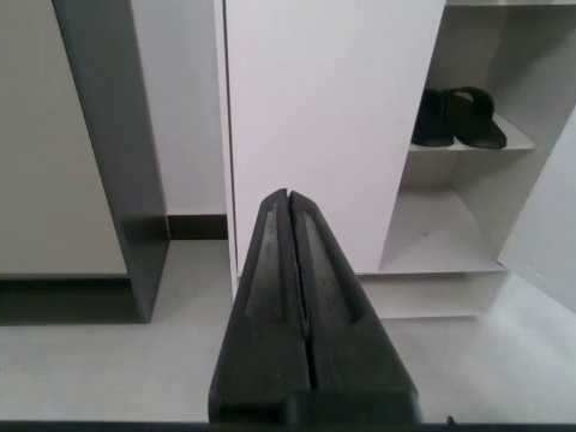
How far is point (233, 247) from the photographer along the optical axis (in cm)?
64.7

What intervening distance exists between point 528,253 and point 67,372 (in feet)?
2.660

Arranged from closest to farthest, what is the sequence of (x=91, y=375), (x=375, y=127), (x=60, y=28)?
1. (x=60, y=28)
2. (x=375, y=127)
3. (x=91, y=375)

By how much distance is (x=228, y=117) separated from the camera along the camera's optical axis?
0.513 meters

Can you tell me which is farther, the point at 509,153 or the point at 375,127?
the point at 509,153

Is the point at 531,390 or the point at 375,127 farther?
the point at 531,390

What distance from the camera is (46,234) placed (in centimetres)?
60.9

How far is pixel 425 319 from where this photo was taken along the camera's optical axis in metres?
0.822

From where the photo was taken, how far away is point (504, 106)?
74.2 centimetres

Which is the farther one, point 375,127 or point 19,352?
point 19,352

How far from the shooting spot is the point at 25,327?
73.9 cm

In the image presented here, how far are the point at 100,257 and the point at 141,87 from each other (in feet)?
1.043

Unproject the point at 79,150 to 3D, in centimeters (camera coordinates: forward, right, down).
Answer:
(52.5, -28.5, -9.0)

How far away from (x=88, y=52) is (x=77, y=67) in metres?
0.041

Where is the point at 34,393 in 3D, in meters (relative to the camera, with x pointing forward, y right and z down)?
(0.641, -0.431, 0.300)

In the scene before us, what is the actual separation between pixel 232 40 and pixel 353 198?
281mm

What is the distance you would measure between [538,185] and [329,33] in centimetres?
41.3

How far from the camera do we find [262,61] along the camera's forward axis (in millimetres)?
474

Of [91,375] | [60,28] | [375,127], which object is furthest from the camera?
[91,375]

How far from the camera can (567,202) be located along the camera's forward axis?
618 mm

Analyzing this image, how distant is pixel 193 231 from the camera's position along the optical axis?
95.7cm

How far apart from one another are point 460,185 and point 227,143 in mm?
584

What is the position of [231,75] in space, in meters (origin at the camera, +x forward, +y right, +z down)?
(0.479, -0.071, -0.170)
